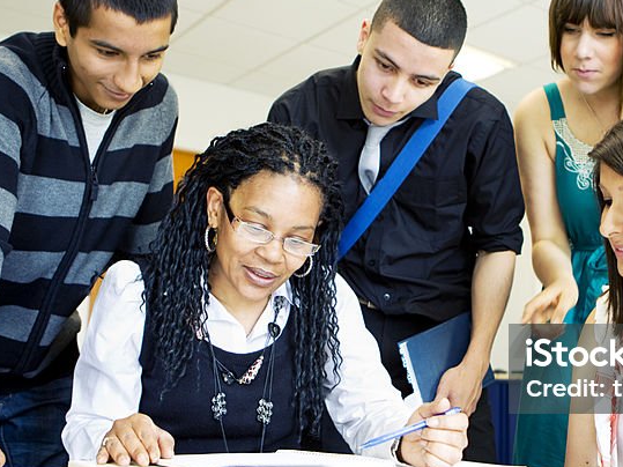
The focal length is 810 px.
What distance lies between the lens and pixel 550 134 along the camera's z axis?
5.63 feet

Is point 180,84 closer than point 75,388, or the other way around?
point 75,388

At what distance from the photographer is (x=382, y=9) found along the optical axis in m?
1.66

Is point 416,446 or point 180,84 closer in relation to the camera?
point 416,446

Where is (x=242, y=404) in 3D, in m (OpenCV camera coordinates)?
(-0.11, 0.29, 1.39)

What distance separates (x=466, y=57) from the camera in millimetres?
4815

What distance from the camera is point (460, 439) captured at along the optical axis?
43.2 inches

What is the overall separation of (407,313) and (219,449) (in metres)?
0.50

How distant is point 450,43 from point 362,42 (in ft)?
0.79

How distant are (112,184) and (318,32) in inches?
126

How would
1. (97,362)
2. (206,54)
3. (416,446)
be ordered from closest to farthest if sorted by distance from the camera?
1. (416,446)
2. (97,362)
3. (206,54)

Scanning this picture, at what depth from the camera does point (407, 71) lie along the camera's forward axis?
1.57 m

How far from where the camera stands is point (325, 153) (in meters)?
1.57

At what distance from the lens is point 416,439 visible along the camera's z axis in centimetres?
113

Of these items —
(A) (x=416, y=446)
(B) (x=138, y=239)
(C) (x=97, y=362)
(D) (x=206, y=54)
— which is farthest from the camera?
(D) (x=206, y=54)

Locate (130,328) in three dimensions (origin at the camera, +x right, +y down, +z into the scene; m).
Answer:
(-0.30, 0.16, 1.38)

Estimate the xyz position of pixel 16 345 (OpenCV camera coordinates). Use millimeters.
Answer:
(-503, 192, 1453)

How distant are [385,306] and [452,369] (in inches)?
7.4

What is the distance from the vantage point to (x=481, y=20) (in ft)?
13.9

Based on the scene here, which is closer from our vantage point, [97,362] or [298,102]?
[97,362]

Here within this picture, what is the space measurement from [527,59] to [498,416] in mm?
2132

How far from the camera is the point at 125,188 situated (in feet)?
5.04

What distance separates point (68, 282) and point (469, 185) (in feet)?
2.70
